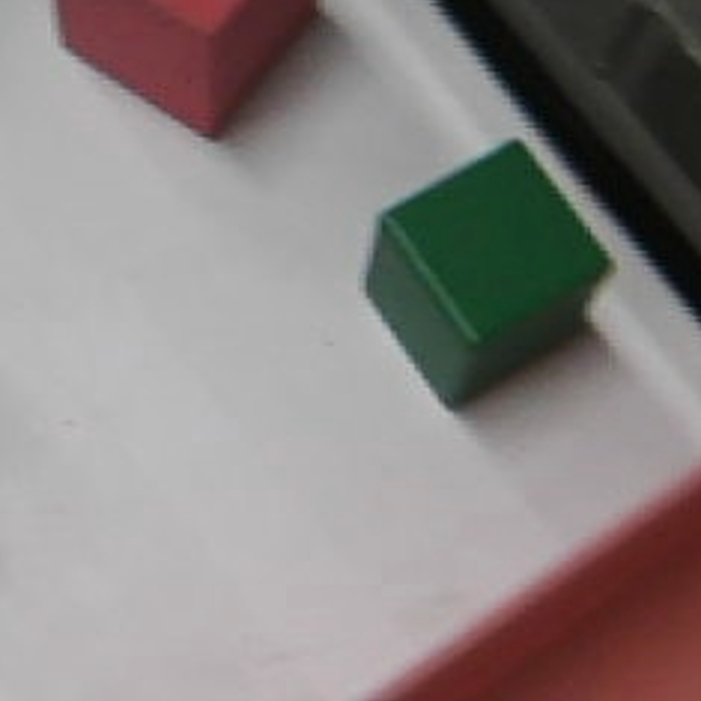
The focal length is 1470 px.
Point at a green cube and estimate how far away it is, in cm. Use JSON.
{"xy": [490, 269], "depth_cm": 39.9}
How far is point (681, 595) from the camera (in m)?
0.419
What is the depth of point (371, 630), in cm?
41.7
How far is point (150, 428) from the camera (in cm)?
43.1
